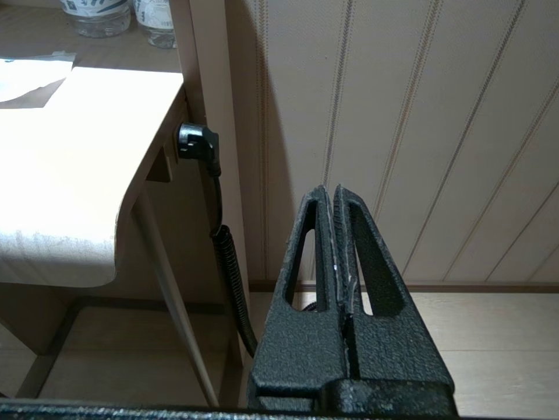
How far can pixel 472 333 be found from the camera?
37.69 inches

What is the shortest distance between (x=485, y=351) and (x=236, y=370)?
2.134 feet

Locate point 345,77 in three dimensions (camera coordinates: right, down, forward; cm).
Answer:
(10.8, -21.6, 60.6)

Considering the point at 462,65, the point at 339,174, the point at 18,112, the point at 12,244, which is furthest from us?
the point at 339,174

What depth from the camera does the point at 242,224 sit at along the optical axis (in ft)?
2.976

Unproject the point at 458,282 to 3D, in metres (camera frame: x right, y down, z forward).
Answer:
(0.509, 0.206, 1.037)

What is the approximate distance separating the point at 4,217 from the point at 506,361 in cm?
106.2

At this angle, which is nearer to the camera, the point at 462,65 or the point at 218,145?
the point at 218,145

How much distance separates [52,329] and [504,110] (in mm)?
1188

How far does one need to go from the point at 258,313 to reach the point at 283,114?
62.1 centimetres

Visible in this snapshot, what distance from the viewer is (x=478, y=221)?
837 mm

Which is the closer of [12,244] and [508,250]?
[12,244]

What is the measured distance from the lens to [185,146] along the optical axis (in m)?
0.375

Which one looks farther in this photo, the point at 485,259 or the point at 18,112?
the point at 485,259

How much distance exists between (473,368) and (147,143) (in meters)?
0.944

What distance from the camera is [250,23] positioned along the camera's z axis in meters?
0.551

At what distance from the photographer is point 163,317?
42.66 inches

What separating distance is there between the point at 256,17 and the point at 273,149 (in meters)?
0.245

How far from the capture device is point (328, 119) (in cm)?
66.9

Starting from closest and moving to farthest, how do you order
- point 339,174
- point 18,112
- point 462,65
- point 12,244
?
1. point 12,244
2. point 18,112
3. point 462,65
4. point 339,174

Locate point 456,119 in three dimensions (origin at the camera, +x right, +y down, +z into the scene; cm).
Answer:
(31.2, -16.0, 64.4)

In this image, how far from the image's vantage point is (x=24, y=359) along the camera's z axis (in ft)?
3.315

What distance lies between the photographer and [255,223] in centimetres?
90.4
